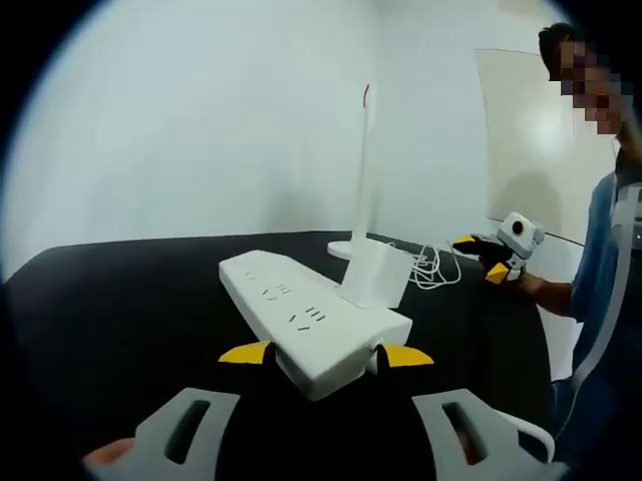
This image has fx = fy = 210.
- How far away from the viewer does the point at [150, 267] sit in mm? Use a full sentence.
- Along the camera's viewing axis, the point at [150, 267] is 242 mm out.
- Please report the distance between the lens and the point at [235, 156]. Give it in mm. Use a full sentence.
- From where the picture was taken, the point at [235, 156] is about 502 mm away.
- Would you say the point at [300, 100] or the point at [461, 367] is farther from the camera? Use a full sentence.
- Between the point at [300, 100] and the point at [461, 367], the more distant from the lens is the point at [300, 100].
- Which is farther away in this picture, the point at [308, 168] or the point at [252, 115]? Use a full sentence.
- As for the point at [308, 168] and the point at [252, 115], the farther away is the point at [308, 168].
- Can you tell how far the point at [207, 124] is from the camera in mm? Use a full sentence.
- Looking through the camera, the point at [207, 124] is about 420 mm away.
- Distance between the point at [308, 168] and the point at [235, 156] please
Give it in mm. Use a full sentence.
- The straight-line distance between the point at [308, 168] and the point at [235, 156] is 253 mm.
- how far apart the point at [461, 367] and the point at [300, 100]
Give it in mm. Use a full sentence.
- The distance from the point at [461, 367] to the point at [300, 100] is 756 mm.
- What distance is there between the point at [207, 124] and the point at [252, 115] in mm? Use a full sentence.
- The distance of the point at [207, 124] from the point at [252, 115] is about 135 mm.
